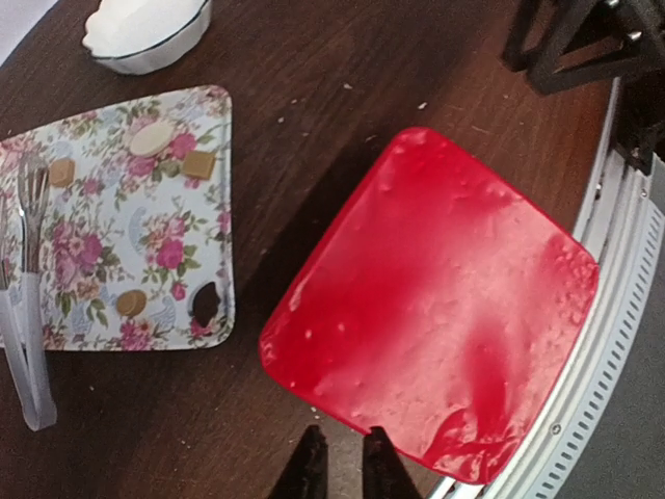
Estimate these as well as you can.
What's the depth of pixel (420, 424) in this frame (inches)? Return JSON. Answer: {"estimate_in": 7.4}
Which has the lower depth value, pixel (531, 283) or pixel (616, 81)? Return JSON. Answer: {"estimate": "pixel (531, 283)"}
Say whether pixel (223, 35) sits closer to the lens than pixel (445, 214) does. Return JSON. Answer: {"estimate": false}
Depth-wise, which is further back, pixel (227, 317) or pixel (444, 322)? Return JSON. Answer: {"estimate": "pixel (227, 317)"}
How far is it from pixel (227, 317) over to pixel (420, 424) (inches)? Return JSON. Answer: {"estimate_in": 5.9}
